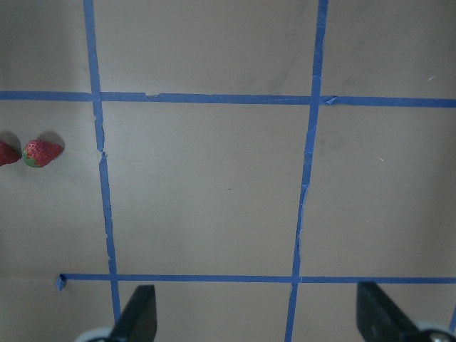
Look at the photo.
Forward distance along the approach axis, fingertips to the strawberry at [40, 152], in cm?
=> Close to 20.4 centimetres.
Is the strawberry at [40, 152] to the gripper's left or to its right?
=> My answer: left.
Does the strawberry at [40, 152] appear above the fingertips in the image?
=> Yes.
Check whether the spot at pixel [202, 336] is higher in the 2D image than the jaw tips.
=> No.
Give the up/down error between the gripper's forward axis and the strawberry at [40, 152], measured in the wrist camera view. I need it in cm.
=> Should be 5.8 centimetres up.
